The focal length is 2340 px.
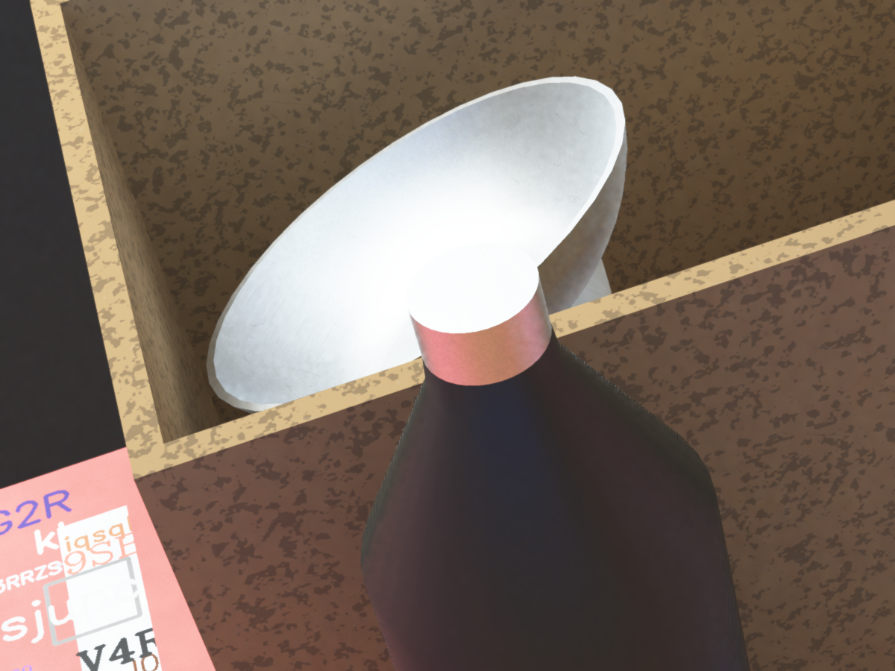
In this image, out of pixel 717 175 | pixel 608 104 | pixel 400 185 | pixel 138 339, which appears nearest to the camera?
pixel 138 339

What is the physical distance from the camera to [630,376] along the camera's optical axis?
0.651 meters

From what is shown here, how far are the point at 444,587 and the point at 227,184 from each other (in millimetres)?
373

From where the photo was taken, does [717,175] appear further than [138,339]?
Yes

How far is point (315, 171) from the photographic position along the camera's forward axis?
35.03 inches

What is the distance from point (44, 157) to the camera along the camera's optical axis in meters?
1.283

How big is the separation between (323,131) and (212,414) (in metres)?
0.123

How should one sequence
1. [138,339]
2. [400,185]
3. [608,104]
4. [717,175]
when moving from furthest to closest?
[717,175]
[400,185]
[608,104]
[138,339]

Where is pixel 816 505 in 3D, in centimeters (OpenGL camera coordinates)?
(11.1, -5.1, -70.2)

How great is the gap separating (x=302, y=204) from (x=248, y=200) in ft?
0.070

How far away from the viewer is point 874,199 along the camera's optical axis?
3.173 ft

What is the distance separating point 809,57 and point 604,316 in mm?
311

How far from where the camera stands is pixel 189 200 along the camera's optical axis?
0.884 meters

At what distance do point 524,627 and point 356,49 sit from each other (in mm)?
373

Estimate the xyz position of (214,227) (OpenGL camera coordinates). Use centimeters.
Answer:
(-8.9, 4.1, -89.4)

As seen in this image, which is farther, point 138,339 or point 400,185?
point 400,185

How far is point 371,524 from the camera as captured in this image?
56.8 centimetres

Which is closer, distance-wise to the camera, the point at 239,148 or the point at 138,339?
the point at 138,339

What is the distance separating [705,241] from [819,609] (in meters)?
0.259

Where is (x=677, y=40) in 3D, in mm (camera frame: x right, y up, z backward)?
(88, 113, -894)

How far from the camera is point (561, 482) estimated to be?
20.71 inches

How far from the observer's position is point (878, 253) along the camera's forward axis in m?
0.645

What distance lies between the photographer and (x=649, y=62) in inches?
35.30
